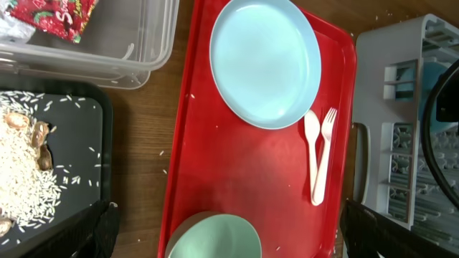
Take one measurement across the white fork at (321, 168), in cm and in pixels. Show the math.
True span ≈ 16.2 cm
Opposite edges: (316, 204), (331, 108)
Span in the image = √((331 − 316)² + (204 − 108)²) = 97 px
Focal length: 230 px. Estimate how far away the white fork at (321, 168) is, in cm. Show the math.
Depth = focal length × true span ÷ span in the image = 230 × 16.2 ÷ 97 = 38.4 cm
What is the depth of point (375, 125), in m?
0.394
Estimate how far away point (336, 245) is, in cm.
42.2
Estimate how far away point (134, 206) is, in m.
0.262
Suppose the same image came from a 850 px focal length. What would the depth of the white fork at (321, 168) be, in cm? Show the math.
Depth = focal length × true span ÷ span in the image = 850 × 16.2 ÷ 97 = 142.0 cm
